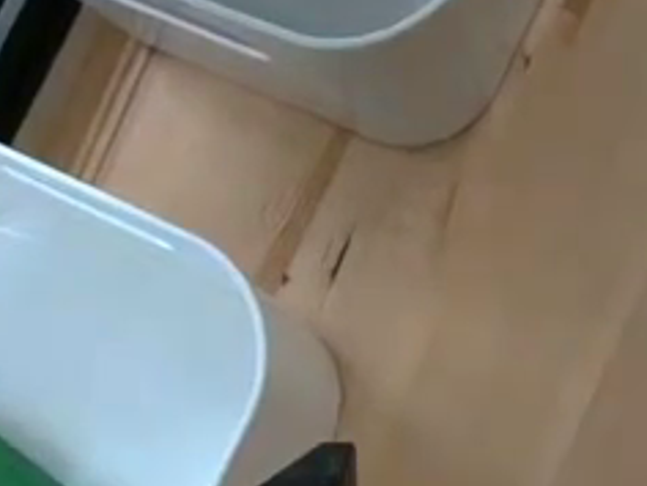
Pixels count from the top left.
Work out how far the spot at (349, 344) is from the camera's viewpoint. Use cm. Leave out the unit.

23

Point to a white tray, then give the depth in cm.

(64, 328), 26 centimetres

